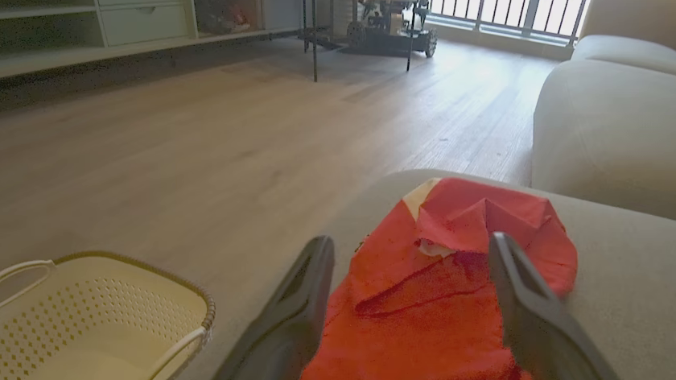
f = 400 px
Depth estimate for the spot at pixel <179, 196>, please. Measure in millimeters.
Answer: About 1101 mm
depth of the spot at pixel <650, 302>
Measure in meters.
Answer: About 0.26 m
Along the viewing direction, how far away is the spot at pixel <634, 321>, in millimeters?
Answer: About 248 mm
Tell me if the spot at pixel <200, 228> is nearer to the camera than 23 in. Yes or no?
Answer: No
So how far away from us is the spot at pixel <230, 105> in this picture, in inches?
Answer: About 66 in
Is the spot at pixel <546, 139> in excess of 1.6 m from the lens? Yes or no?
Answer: No
